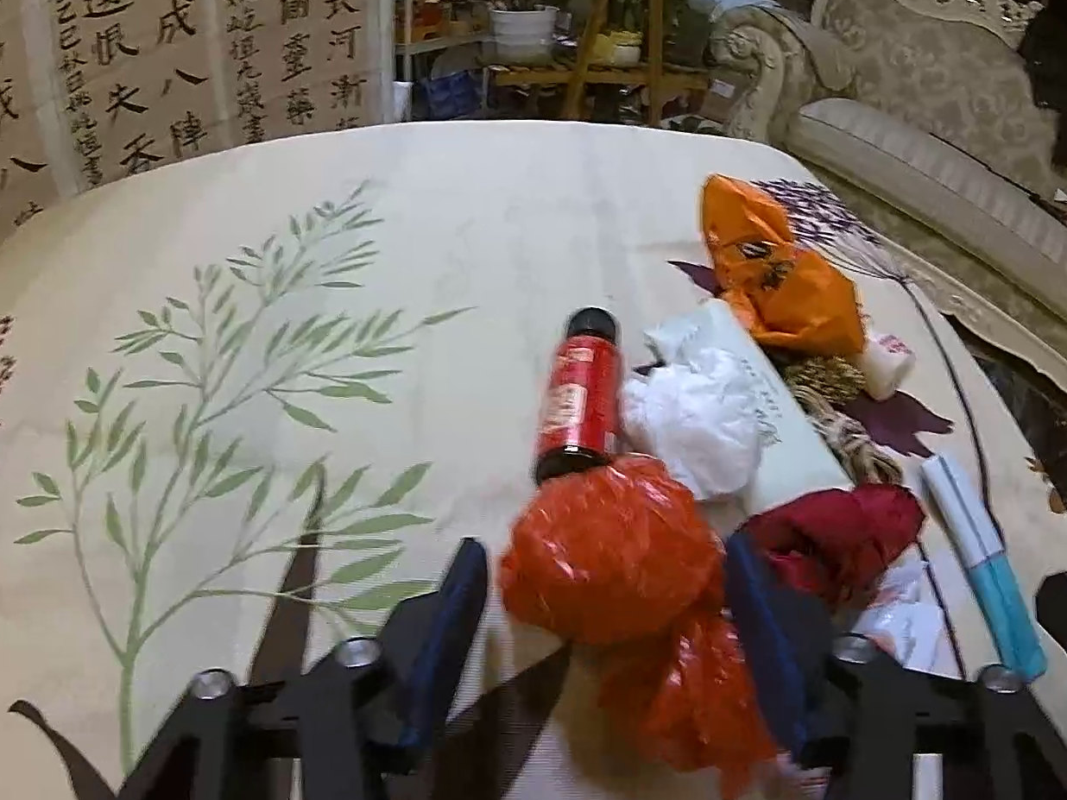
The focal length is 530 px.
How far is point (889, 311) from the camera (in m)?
0.247
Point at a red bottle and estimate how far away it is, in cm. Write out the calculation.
Location: (580, 400)
Edges: (547, 393), (617, 401)
Span in pixels = √((617 − 547)² + (401 − 393)²) = 70 px
True span ≈ 2.1 cm
Distance = focal length × true span / span in pixels = 530 × 2.1 / 70 = 15.9 cm
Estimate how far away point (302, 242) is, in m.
0.228
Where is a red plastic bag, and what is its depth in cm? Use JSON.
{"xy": [614, 548], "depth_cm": 9.8}
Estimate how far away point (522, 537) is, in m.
0.103
